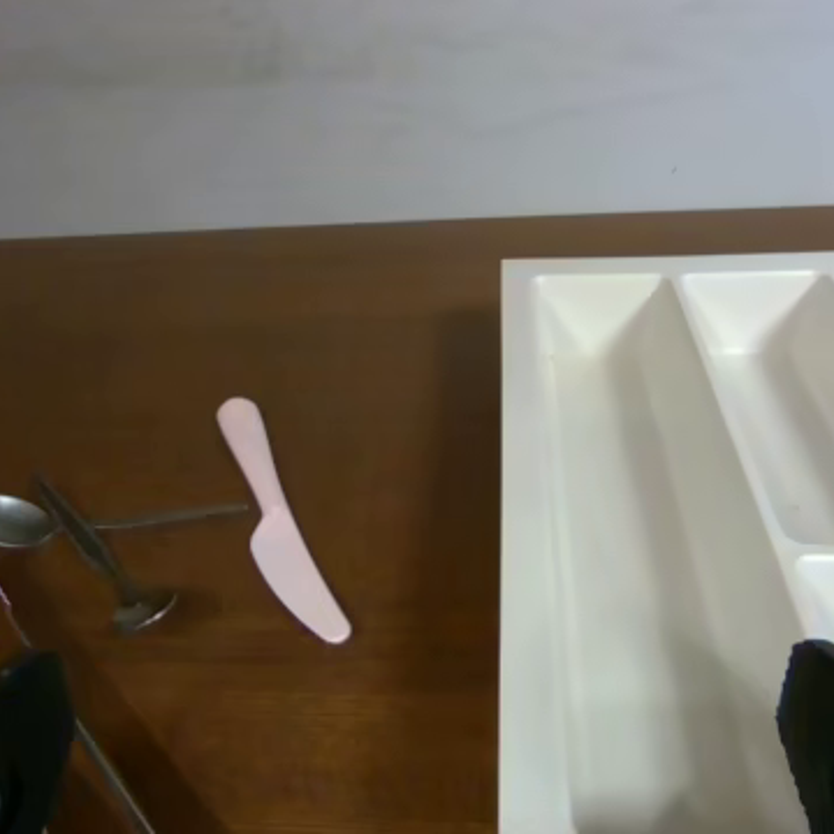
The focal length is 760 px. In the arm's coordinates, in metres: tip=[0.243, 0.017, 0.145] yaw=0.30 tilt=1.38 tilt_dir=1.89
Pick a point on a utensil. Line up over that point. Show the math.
Utensil: at (142, 610)
Spot straight below the gripper: below the picture
Offset right in the picture ≈ -0.126 m
Offset up in the picture ≈ 0.140 m
Picture right, in the arm's axes = (cos(yaw), sin(yaw)) = (cos(0.30), sin(0.30)) = (0.955, 0.296)
Picture up, in the arm's axes = (-sin(yaw), cos(yaw)) = (-0.296, 0.955)
Move = offset right × picture right + offset up × picture up = -0.126 × (0.955, 0.296) + 0.140 × (-0.296, 0.955) = (-0.162, 0.096) m
Goal = tip + move = (0.243, 0.017) + (-0.162, 0.096) = (0.081, 0.113) m
Distance to move = √((-0.162)² + 0.096²) = 0.188 m
Lined up before the move (within 0.02 m)? 0.188 ≥ 0.02, so no
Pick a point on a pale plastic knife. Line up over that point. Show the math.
Pale plastic knife: at (281, 557)
Spot straight below the gripper: below the picture
Offset right in the picture ≈ -0.074 m
Offset up in the picture ≈ 0.166 m
Picture right, in the arm's axes = (cos(yaw), sin(yaw)) = (cos(0.30), sin(0.30)) = (0.955, 0.296)
Picture up, in the arm's axes = (-sin(yaw), cos(yaw)) = (-0.296, 0.955)
Move = offset right × picture right + offset up × picture up = -0.074 × (0.955, 0.296) + 0.166 × (-0.296, 0.955) = (-0.120, 0.137) m
Goal = tip + move = (0.243, 0.017) + (-0.120, 0.137) = (0.123, 0.154) m
Distance to move = √((-0.120)² + 0.137²) = 0.182 m
Lined up before the move (within 0.02 m)? 0.182 ≥ 0.02, so no
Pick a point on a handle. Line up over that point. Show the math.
Handle: at (239, 420)
Spot straight below the gripper: below the picture
Offset right in the picture ≈ -0.114 m
Offset up in the picture ≈ 0.265 m
Picture right, in the arm's axes = (cos(yaw), sin(yaw)) = (cos(0.30), sin(0.30)) = (0.955, 0.296)
Picture up, in the arm's axes = (-sin(yaw), cos(yaw)) = (-0.296, 0.955)
Move = offset right × picture right + offset up × picture up = -0.114 × (0.955, 0.296) + 0.265 × (-0.296, 0.955) = (-0.187, 0.219) m
Goal = tip + move = (0.243, 0.017) + (-0.187, 0.219) = (0.056, 0.236) m
Distance to move = √((-0.187)² + 0.219²) = 0.288 m
Lined up before the move (within 0.02 m)? 0.288 ≥ 0.02, so no
